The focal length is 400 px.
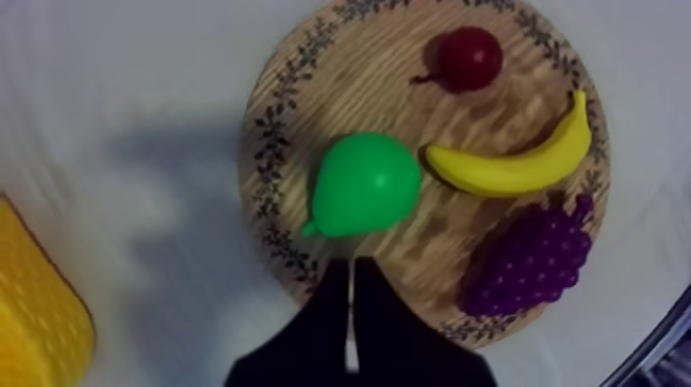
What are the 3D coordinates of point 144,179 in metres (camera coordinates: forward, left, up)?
(0.303, 0.168, 0.014)

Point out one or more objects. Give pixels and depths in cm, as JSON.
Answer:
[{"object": "yellow basket", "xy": [37, 310], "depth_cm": 22.8}, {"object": "small red fruit", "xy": [469, 58], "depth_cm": 27.1}]

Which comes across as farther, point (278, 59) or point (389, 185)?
point (278, 59)

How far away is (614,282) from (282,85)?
381 mm

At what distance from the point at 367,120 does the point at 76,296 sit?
1.035 feet

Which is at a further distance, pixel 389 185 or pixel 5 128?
pixel 5 128

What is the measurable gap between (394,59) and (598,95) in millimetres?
214

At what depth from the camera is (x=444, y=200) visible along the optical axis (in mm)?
324

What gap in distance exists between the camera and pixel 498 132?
0.321m

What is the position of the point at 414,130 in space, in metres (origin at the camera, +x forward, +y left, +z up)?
(0.315, -0.056, 0.053)

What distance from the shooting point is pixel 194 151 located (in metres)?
0.304

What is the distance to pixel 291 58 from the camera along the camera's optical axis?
0.290m

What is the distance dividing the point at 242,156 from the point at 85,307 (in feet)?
0.714

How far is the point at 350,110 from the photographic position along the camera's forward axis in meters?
0.307

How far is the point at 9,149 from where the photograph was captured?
0.291m

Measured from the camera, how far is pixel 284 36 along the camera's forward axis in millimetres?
299

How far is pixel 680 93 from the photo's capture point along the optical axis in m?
0.334
